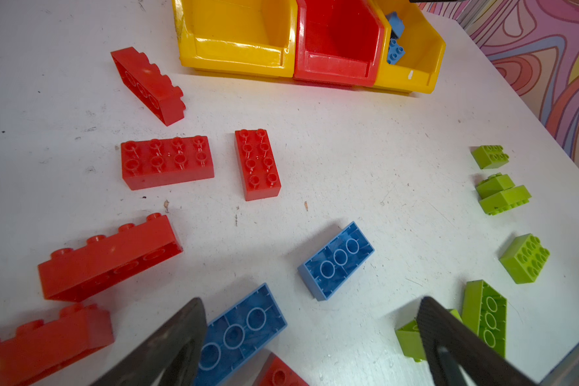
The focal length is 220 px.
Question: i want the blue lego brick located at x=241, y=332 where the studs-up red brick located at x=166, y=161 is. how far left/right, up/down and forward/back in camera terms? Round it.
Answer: Left by 7 cm / up by 11 cm / forward by 3 cm

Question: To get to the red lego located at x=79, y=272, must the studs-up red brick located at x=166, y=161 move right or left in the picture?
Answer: Left

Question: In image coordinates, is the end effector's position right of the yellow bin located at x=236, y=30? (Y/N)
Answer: Y

